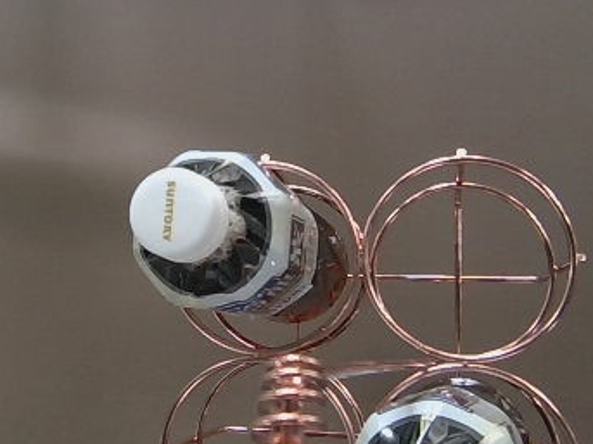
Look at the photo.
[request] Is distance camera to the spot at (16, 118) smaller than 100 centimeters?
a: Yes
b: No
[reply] a
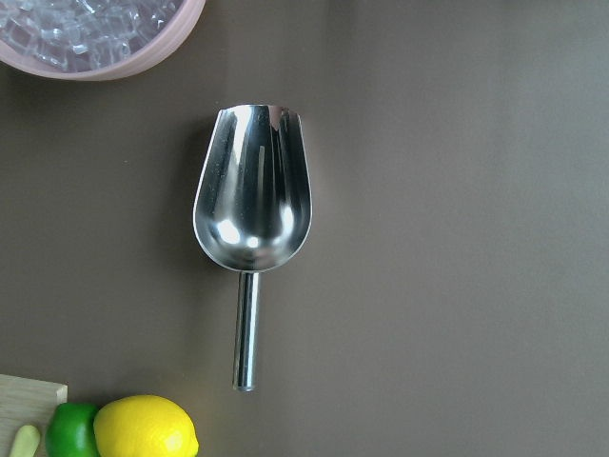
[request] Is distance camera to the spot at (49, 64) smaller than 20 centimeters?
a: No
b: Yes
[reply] a
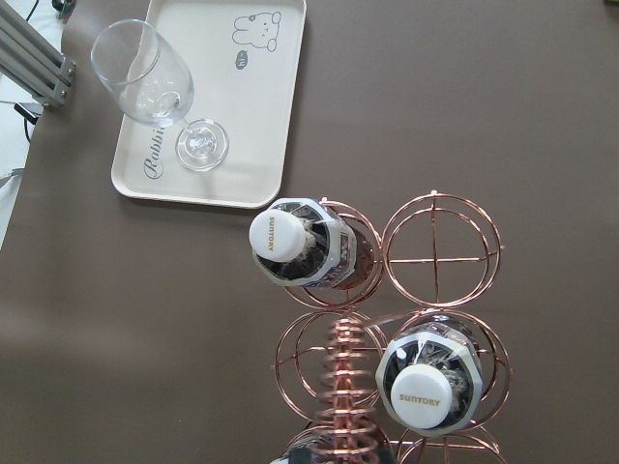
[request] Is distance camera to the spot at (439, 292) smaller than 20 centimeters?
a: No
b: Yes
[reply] a
